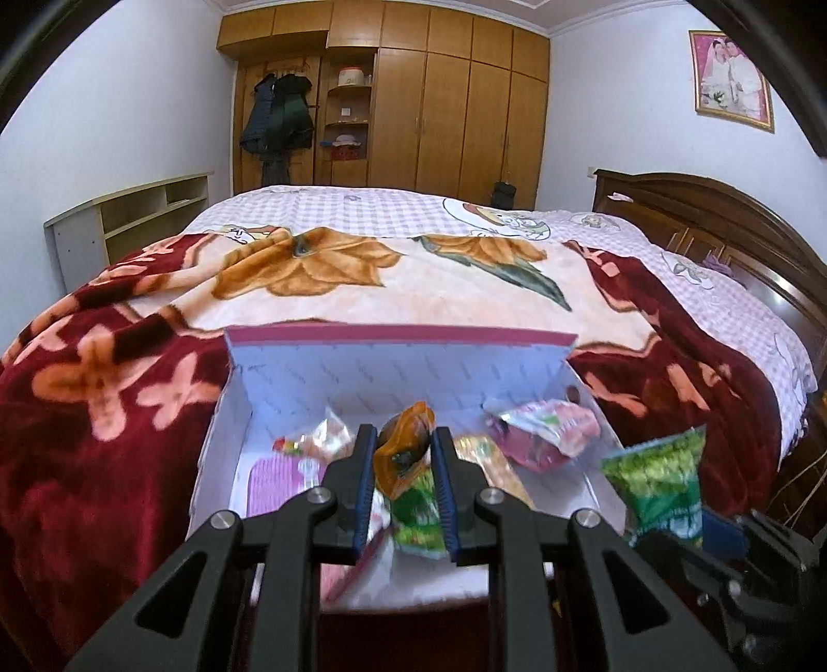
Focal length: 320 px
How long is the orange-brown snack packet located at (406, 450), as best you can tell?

Approximately 3.8 cm

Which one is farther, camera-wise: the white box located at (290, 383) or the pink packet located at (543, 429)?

The white box

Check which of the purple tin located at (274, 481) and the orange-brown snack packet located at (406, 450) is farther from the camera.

The purple tin

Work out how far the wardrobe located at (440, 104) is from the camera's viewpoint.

Approximately 207.6 cm

